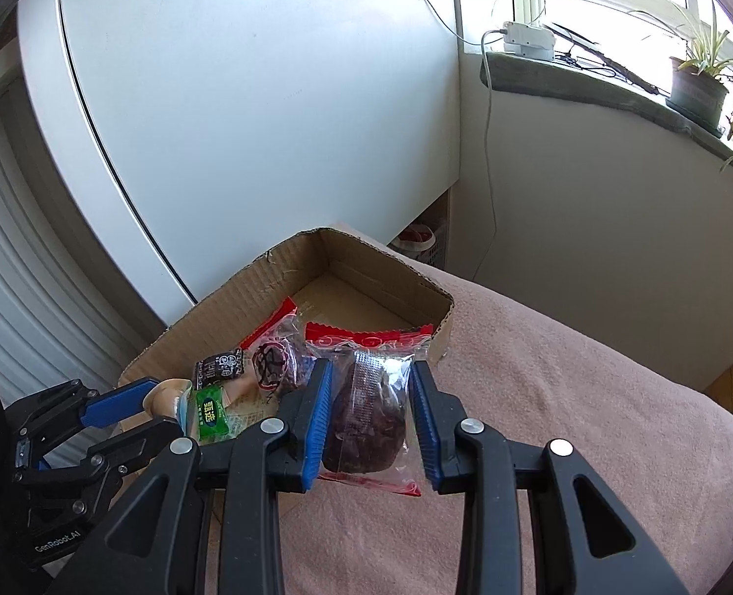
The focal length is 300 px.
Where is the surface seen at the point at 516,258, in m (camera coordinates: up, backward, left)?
(0.095, -0.679, -0.368)

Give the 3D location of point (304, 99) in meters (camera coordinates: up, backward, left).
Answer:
(0.221, -0.283, 0.069)

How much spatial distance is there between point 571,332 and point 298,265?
0.281 metres

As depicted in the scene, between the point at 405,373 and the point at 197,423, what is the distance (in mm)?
172

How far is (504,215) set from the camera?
2.072 ft

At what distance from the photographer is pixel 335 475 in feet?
0.329

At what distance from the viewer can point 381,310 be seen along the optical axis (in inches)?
11.33

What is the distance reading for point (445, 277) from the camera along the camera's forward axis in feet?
1.002

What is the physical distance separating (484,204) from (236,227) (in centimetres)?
57.1

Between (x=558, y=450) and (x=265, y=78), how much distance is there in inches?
13.65

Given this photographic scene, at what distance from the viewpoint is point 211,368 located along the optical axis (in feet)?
0.694

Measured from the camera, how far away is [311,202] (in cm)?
37.0

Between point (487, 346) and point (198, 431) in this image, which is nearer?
point (198, 431)

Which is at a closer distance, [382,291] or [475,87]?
[382,291]

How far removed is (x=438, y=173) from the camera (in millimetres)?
593

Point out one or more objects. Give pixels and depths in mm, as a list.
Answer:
- white cabinet (267, 129): 269 mm

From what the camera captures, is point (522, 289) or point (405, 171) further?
point (522, 289)

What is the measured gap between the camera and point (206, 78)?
0.618 ft
